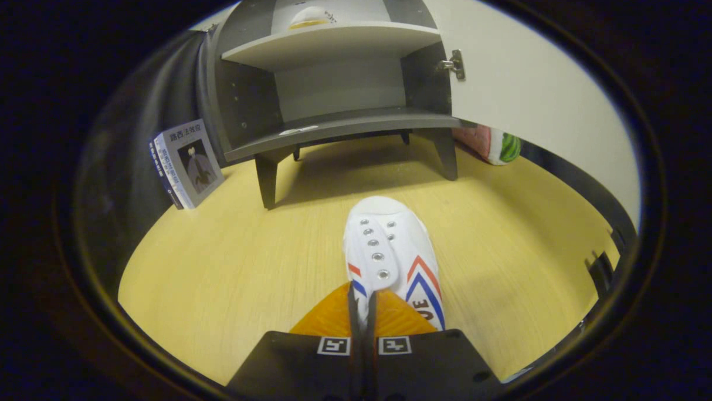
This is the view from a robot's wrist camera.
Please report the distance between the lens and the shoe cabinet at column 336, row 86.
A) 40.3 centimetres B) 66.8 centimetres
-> A
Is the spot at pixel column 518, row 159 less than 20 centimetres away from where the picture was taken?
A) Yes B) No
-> B
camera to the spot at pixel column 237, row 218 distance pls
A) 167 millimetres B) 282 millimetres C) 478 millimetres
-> B
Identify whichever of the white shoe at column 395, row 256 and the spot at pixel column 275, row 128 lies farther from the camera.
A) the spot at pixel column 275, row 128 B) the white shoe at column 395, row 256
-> A
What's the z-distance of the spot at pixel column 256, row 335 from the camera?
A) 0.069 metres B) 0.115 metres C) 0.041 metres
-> B
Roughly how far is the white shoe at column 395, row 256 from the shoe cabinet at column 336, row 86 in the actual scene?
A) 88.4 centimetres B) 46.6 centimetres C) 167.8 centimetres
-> B
